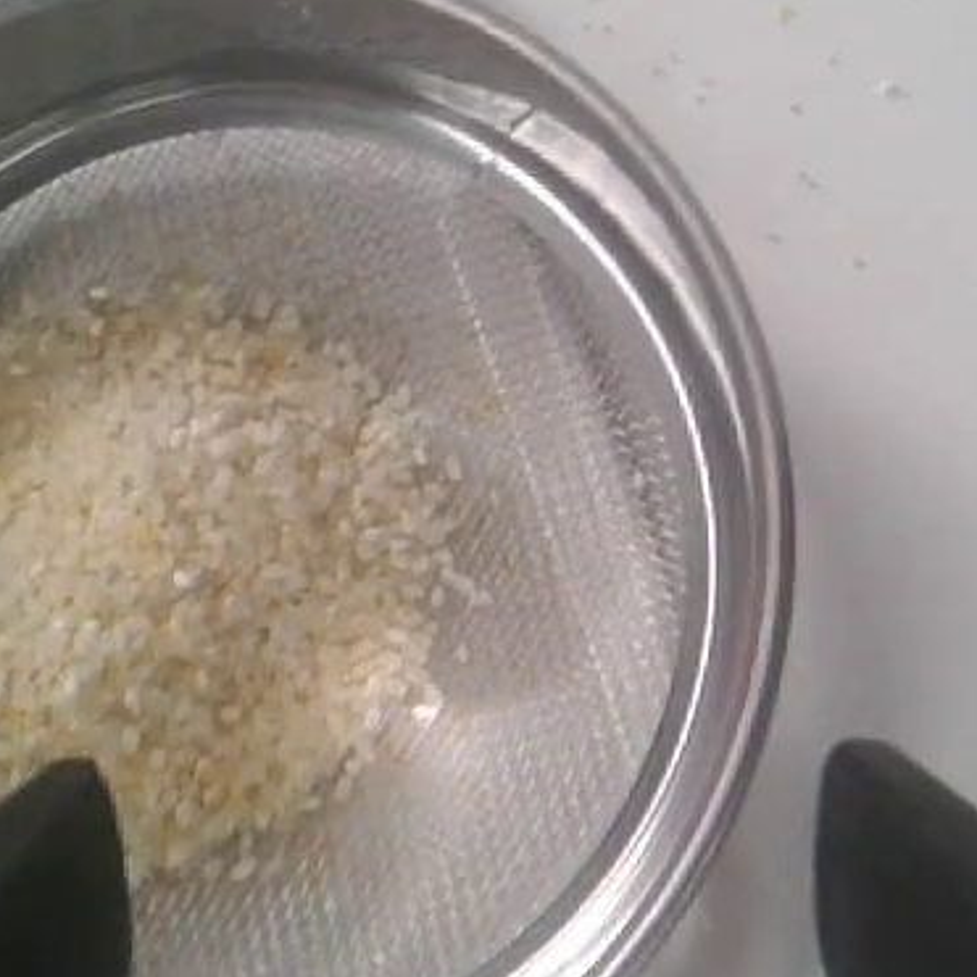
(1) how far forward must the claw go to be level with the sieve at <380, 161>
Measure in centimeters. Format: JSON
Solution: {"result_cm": 18.8}
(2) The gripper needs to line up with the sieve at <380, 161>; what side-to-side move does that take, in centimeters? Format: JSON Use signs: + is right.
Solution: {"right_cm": -1.2}
